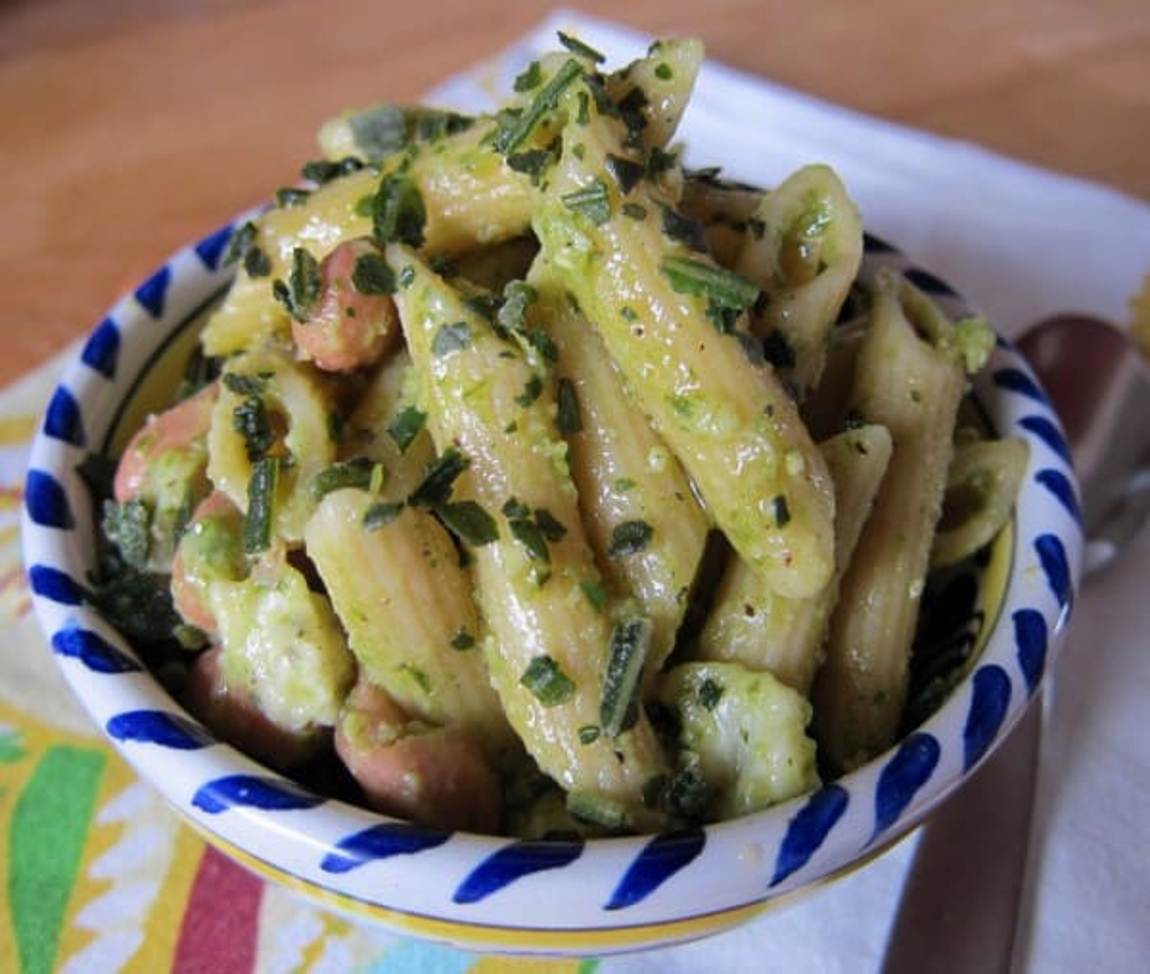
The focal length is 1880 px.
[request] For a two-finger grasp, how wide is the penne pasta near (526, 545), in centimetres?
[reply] That'd be about 1.1 cm.
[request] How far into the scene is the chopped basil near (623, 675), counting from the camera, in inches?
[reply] Close to 7.5 in.
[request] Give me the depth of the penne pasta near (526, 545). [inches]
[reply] The depth is 7.5 in.
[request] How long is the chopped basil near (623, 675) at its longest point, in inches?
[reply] Looks like 0.5 in.
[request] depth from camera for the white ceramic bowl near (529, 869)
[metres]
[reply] I'd say 0.174 m.
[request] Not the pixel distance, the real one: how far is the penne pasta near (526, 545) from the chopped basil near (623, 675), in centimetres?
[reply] The distance is about 1.6 cm.
